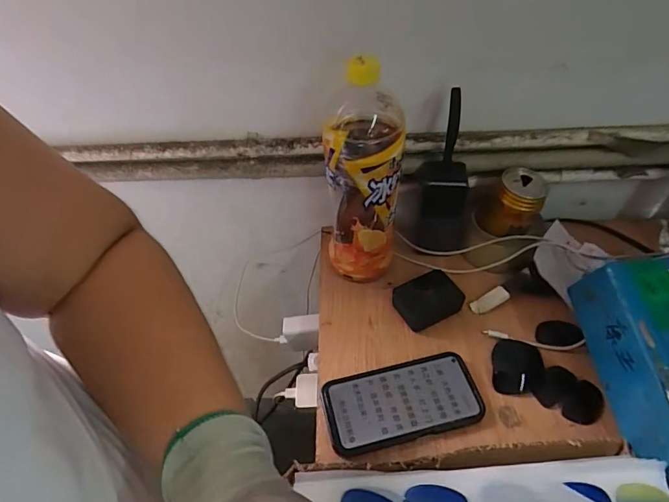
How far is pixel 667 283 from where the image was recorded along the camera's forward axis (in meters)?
0.43

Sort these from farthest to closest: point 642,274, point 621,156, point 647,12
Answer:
1. point 621,156
2. point 647,12
3. point 642,274

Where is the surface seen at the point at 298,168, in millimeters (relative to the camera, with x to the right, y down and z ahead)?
(-47, -106, 586)

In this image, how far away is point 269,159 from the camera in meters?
0.58

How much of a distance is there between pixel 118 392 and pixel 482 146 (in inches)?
19.25

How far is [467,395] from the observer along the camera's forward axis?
48.7 cm

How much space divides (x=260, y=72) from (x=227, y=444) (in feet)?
1.10

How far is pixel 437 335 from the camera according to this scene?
55.0 cm

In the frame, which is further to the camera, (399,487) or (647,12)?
(647,12)

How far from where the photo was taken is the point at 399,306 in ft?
1.86

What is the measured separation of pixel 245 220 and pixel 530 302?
0.40m

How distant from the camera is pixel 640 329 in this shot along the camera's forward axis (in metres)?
0.41

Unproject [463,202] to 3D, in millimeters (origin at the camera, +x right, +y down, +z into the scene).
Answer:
(162, -62, 569)

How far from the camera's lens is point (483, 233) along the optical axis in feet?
1.96

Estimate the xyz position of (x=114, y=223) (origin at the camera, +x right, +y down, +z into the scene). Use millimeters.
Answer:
(-158, -20, 323)

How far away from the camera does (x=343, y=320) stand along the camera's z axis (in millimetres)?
571

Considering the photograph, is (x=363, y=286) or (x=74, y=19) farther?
(x=363, y=286)

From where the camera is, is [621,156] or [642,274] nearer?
[642,274]

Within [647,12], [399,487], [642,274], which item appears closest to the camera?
[399,487]

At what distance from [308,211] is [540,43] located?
354mm

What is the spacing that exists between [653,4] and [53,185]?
2.084 ft

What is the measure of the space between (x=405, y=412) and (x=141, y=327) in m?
0.30

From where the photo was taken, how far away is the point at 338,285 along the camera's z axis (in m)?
0.61
